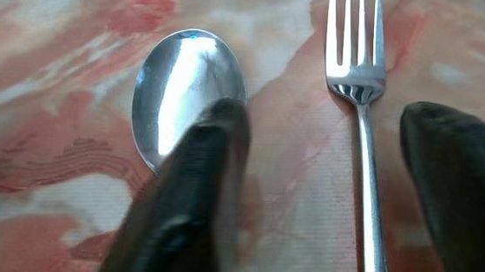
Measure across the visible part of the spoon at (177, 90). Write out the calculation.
Physical size ≈ 4.3 cm
Edges: (133, 125), (230, 49)
Size in the image = √((230 − 133)² + (125 − 49)²) = 123 px
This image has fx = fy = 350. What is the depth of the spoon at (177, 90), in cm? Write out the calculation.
Distance from the camera = focal length × physical size / size in the image = 350 × 4.3 / 123 = 12.2 cm
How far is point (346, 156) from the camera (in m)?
0.12
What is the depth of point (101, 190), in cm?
11.9
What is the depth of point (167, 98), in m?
0.12
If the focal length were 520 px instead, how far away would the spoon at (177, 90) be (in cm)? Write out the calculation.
Distance from the camera = focal length × physical size / size in the image = 520 × 4.3 / 123 = 18.2 cm
